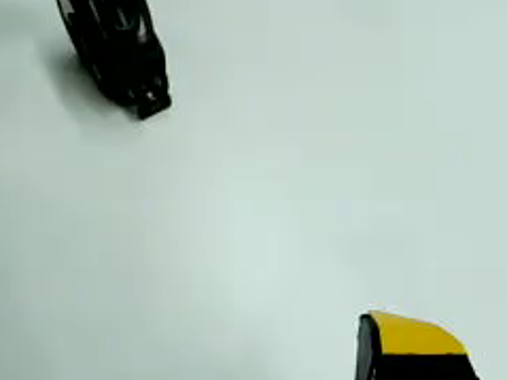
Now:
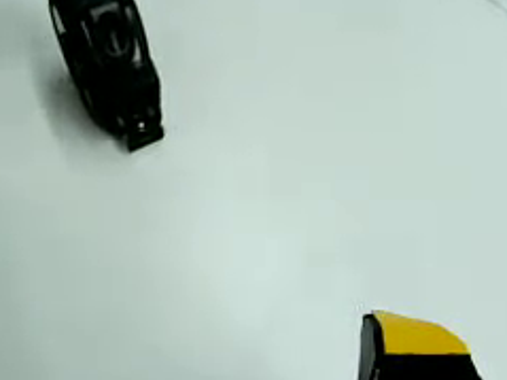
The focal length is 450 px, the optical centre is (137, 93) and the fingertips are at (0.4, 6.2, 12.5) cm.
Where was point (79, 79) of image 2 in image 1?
[86, 56]
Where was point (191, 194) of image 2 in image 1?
[194, 173]
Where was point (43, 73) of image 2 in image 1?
[51, 52]
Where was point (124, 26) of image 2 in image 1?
[129, 2]
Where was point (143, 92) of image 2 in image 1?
[149, 63]
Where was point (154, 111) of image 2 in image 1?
[161, 81]
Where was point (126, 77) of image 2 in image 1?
[132, 50]
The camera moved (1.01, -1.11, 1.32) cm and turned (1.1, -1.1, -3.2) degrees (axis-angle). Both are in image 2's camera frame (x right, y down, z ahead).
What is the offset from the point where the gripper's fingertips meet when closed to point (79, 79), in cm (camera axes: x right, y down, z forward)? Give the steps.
Match in image 1: (86, 56)
Lens distortion: small
Without the rotation = (86, 56) rotated by (-1.1, 1.1, 3.2) degrees = (97, 62)
Shift in x = 97 − 79 = 18 px
Pixels from centre = 97 − 137 = -40 px
Depth = (focal length × move right − pixels from centre × move ahead) ÷ shift = (450 × 1.01 − (-40) × 1.32) ÷ 18 = (454.5 − (-52.8)) ÷ 18 = 507.3 ÷ 18 = 28.2 cm
Right of the camera = (x − centre x) × depth ÷ focal length = (79 − 137) × 28.2 ÷ 450 = -3.6 cm
Down from the camera = (y − centre y) × depth ÷ focal length = (79 − 93) × 28.2 ÷ 450 = -0.9 cm
From the fingertips = (right, down, depth) − fingertips = (-3.6, -0.9, 28.2) − (0.4, 6.2, 12.5) = (-4.0, -7.1, 15.7) cm
If I closed now, would that point be between the fingertips? no
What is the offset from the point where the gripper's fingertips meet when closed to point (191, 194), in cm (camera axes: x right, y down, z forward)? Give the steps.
Match in image 1: (194, 173)
Lens distortion: small
Without the rotation = (194, 173) rotated by (-1.1, 1.1, 3.2) degrees = (198, 185)
Shift in y = 185 − 194 = -9 px, too small to triangulate
Depth ≈ 22.7 cm
Right of the camera = (x − centre x) × depth ÷ focal length = (191 − 137) × 22.7 ÷ 450 = 2.7 cm
Down from the camera = (y − centre y) × depth ÷ focal length = (194 − 93) × 22.7 ÷ 450 = 5.1 cm
From the fingertips = (right, down, depth) − fingertips = (2.7, 5.1, 22.7) − (0.4, 6.2, 12.5) = (2.3, -1.1, 10.2) cm
If I closed now, would that point be between the fingertips? no
